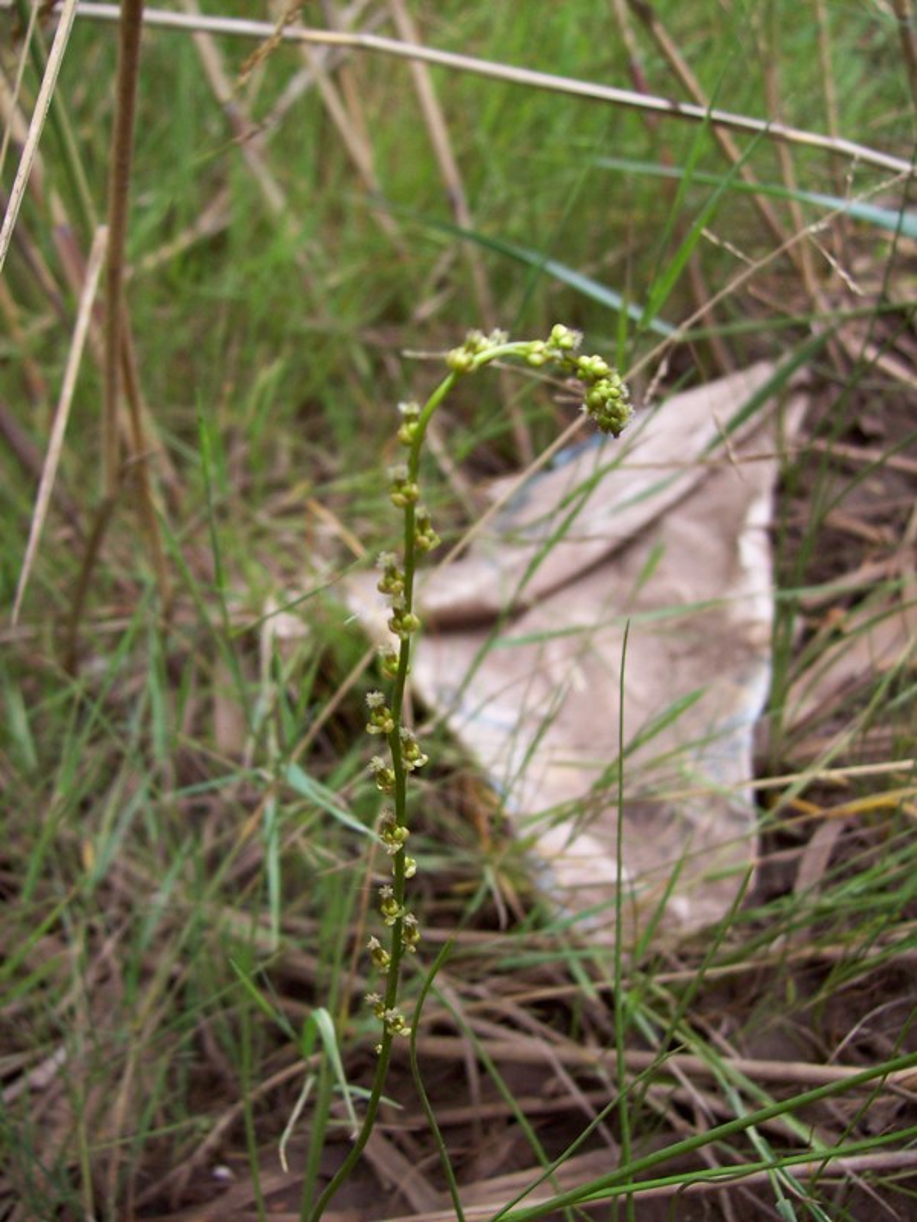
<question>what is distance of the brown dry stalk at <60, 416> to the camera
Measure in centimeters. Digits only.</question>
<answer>46.1</answer>
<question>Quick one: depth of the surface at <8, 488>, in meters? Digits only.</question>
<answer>0.567</answer>
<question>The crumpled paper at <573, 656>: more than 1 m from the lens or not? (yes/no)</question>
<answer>No</answer>
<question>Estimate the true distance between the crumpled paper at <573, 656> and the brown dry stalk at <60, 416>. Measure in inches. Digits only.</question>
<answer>6.4</answer>
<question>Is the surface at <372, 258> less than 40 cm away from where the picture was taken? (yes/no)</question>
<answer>No</answer>
